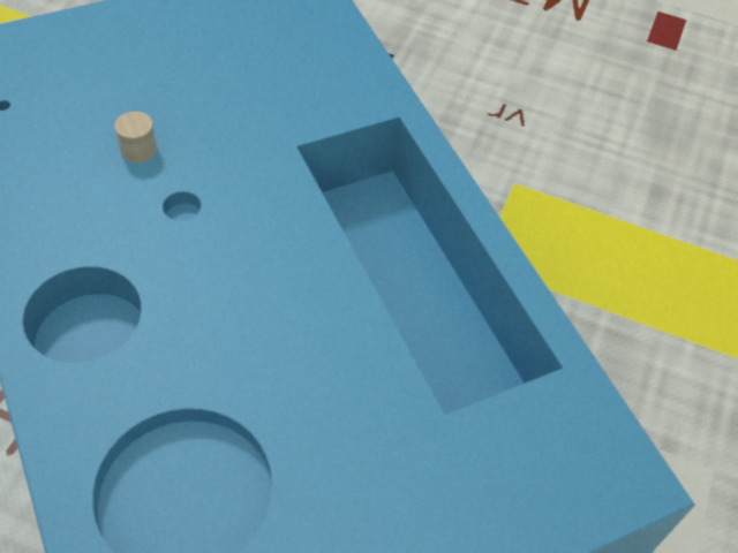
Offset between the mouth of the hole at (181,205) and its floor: 0.5 centimeters
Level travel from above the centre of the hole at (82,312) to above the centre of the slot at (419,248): 8.7 centimeters
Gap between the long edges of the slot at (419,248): 3.3 centimeters
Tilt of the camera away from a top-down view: 36 deg
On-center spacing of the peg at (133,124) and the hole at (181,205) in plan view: 2.4 centimeters
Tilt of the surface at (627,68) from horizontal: 0 deg
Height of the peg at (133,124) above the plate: 1.0 centimeters
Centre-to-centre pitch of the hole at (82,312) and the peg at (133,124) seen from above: 5.5 centimeters
